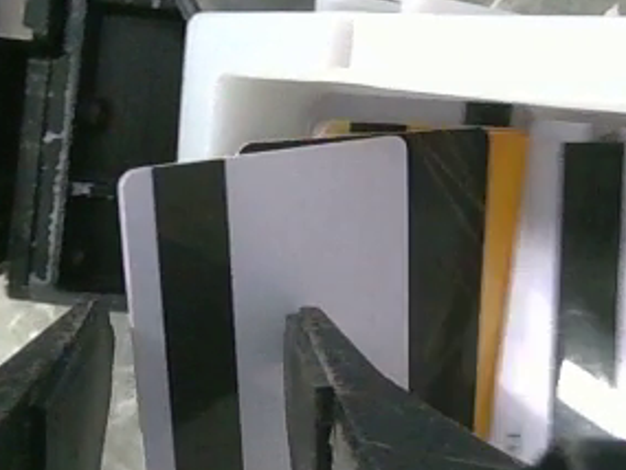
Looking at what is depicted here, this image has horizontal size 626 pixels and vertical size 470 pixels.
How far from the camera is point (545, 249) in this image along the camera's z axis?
16.8cm

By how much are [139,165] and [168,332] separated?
56mm

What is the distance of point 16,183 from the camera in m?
0.16

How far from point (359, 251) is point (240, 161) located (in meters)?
0.03

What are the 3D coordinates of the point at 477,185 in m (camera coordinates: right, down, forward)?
(0.030, -0.009, 0.162)

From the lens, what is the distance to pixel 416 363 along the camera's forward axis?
0.529ft

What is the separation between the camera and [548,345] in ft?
0.56

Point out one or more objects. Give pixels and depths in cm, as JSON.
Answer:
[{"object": "tray", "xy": [609, 47], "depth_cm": 9.7}]

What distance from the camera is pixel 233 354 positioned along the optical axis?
5.41 inches

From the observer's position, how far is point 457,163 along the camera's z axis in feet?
0.52

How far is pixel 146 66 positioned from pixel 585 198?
0.290 ft

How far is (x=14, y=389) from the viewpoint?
3.88 inches

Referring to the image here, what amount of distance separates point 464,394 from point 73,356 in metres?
0.08

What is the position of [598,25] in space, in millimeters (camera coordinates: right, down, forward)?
(31, -23, 98)

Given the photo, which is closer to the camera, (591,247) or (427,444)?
(427,444)

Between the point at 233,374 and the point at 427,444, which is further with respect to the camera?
the point at 233,374

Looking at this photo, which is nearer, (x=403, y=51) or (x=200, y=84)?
(x=403, y=51)

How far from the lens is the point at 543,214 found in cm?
16.7
